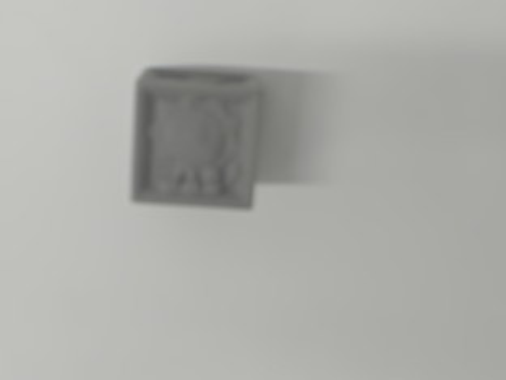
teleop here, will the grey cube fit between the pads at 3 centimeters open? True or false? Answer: false
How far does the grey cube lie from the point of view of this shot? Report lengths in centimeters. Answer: 35 centimeters
